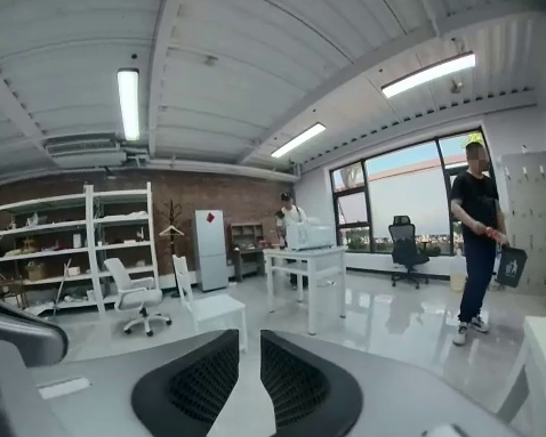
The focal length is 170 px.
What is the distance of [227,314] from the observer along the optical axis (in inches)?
42.56

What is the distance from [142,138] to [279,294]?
3492 mm

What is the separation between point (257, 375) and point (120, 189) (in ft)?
11.799

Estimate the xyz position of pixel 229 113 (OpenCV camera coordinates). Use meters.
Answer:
(-0.622, -1.614, 2.417)

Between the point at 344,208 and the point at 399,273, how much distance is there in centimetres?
196.0

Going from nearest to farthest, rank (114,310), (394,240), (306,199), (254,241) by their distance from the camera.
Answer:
(114,310) < (394,240) < (254,241) < (306,199)

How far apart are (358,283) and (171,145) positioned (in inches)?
167.11

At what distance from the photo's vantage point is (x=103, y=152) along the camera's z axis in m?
1.972

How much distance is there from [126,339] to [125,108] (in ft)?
8.129

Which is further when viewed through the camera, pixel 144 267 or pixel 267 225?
pixel 267 225

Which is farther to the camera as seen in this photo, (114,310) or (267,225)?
(267,225)

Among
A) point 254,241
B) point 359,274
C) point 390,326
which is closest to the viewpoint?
point 390,326

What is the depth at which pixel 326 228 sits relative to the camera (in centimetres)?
174.1

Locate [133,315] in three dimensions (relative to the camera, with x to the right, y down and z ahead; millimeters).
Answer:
(-1908, 1288, 1666)

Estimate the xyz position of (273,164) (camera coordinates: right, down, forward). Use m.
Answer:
(0.030, -1.444, 4.628)

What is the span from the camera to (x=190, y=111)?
7.109 ft

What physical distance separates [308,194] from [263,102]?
293.5 centimetres

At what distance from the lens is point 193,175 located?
11.226 feet

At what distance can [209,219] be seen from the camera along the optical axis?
2.960 m

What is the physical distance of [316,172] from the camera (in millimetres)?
4607

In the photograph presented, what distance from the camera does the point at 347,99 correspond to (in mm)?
2324

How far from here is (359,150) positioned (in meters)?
3.576
